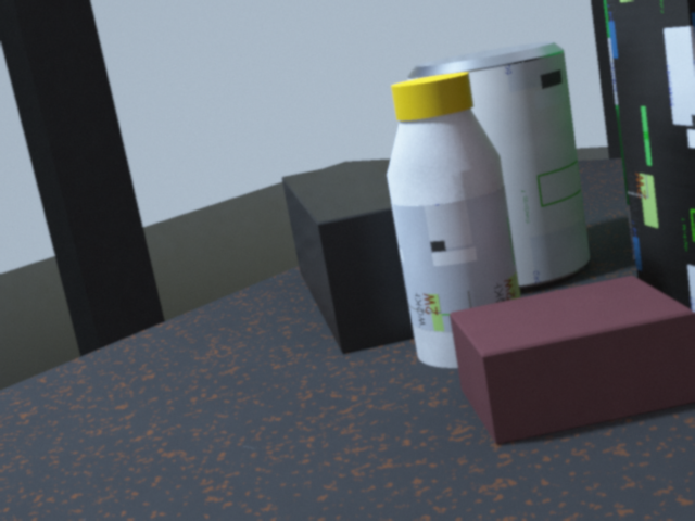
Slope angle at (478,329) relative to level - 0°
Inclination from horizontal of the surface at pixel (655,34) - 90°
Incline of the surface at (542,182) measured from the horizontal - 90°
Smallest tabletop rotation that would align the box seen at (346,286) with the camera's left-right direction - 81°
